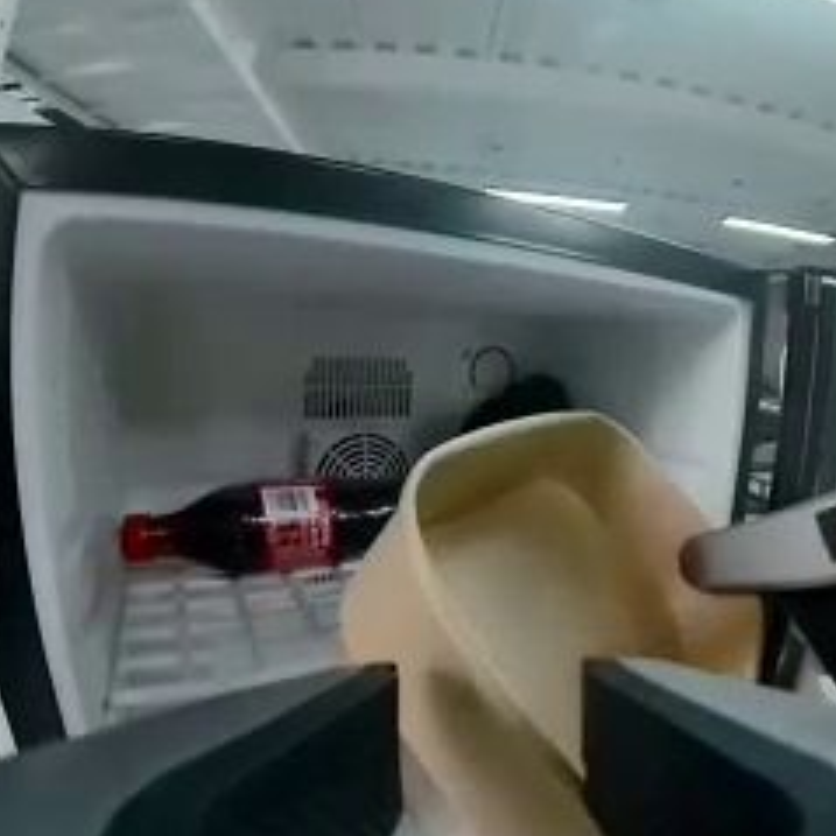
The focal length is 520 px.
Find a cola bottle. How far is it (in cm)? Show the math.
Position in the image: (250, 529)
Edge pixels: (260, 480), (260, 575)
Size in pixels = 575 - 480 = 95 px
True size ≈ 5.9 cm
Distance = focal length * true size / size in pixels = 520 * 5.9 / 95 = 32.3 cm
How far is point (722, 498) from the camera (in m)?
0.336
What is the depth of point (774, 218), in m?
4.446
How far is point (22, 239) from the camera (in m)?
0.129
